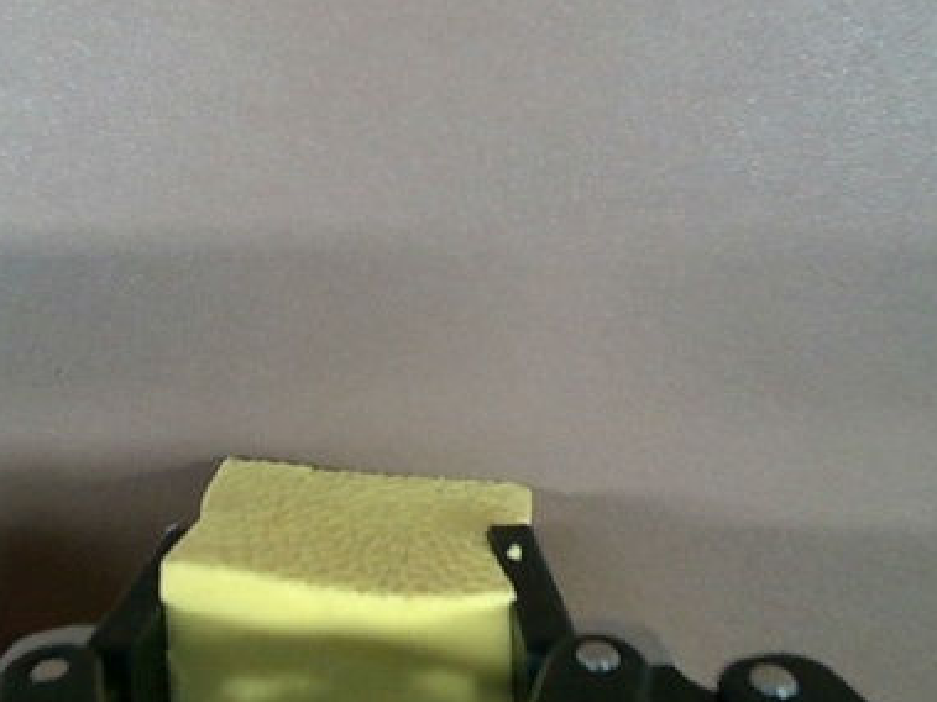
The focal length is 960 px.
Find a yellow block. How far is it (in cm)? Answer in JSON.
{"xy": [339, 599], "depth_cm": 12.8}
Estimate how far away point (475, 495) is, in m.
0.174
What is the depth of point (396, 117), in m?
0.185
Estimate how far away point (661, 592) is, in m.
0.184
